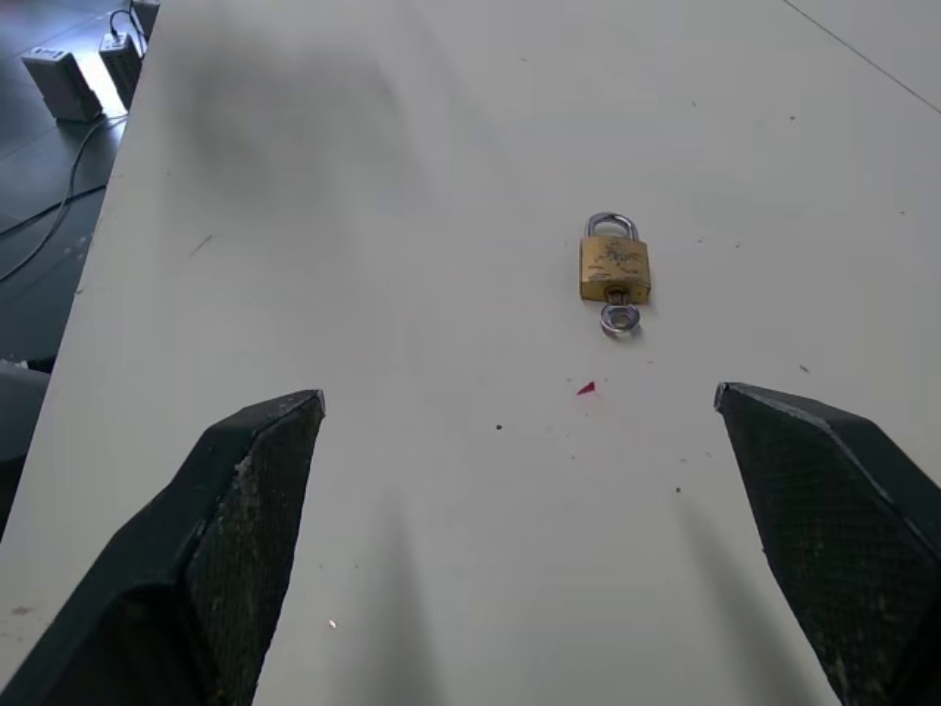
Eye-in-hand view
Query: For the key near (618,315), is its width over 2.9 centimeters? Return a boolean.
Result: false
